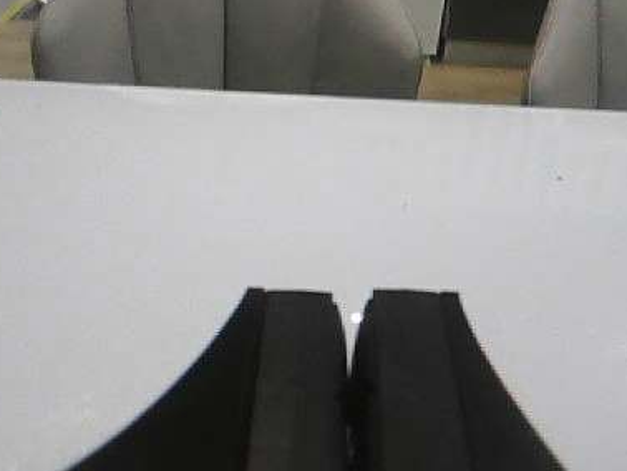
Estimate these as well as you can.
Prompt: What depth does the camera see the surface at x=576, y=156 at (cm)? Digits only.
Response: 77.7

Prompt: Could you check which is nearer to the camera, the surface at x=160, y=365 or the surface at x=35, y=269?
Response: surface at x=160, y=365

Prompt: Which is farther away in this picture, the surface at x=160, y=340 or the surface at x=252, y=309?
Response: surface at x=160, y=340

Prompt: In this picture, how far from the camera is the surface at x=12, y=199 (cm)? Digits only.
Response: 63.4

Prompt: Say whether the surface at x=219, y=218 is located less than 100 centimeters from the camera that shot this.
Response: Yes.

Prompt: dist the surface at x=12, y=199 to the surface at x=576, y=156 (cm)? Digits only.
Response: 50.7

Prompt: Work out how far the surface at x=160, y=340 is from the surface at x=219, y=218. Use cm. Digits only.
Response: 15.5

